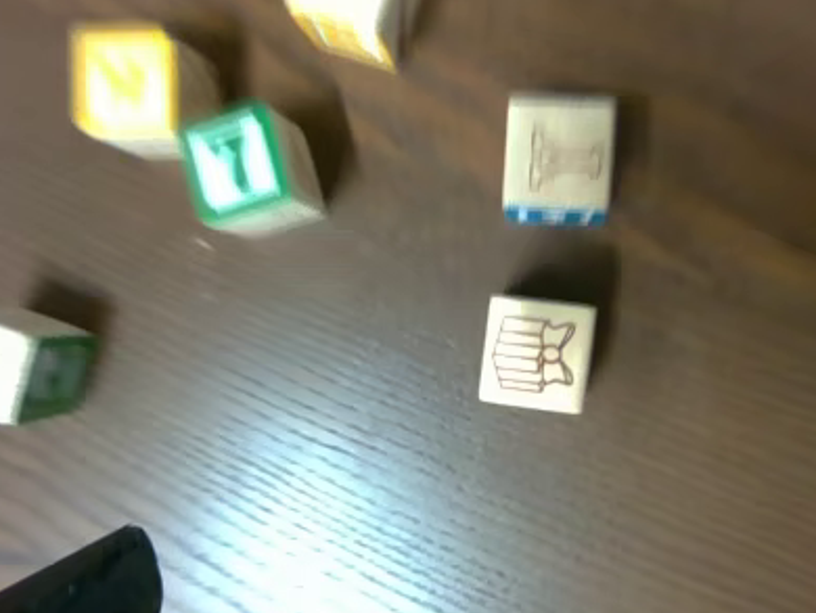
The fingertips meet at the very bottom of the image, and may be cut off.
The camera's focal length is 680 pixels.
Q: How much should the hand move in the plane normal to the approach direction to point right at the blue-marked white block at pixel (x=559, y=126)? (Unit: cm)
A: right 2.1 cm; up 4.6 cm
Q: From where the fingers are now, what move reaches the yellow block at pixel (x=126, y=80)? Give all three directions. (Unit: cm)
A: left 10.6 cm; up 5.7 cm; forward 14.1 cm
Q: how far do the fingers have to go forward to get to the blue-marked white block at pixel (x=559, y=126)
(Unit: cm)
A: 12.4 cm
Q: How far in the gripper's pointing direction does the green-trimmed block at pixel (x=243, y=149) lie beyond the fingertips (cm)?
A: 13.1 cm
